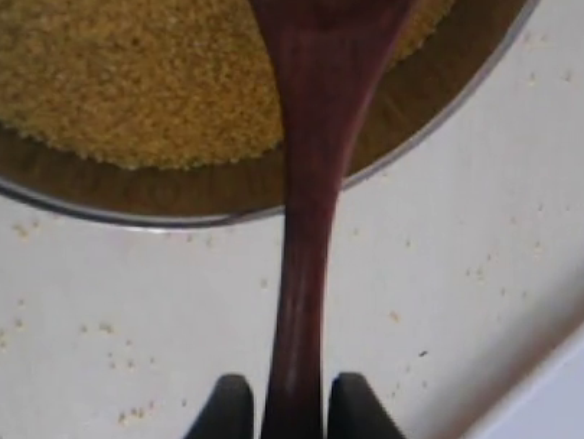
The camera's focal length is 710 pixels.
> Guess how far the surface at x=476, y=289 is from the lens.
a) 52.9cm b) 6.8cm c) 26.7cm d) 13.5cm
c
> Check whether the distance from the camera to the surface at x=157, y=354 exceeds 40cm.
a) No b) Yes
a
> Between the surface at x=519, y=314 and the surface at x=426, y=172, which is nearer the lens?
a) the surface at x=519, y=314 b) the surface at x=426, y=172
b
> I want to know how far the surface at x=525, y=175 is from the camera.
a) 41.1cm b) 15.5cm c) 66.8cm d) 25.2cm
d
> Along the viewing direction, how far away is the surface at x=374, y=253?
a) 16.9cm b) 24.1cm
b
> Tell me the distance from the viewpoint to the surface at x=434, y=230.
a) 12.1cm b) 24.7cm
b
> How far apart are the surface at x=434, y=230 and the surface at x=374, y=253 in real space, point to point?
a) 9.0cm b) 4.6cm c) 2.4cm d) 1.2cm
c
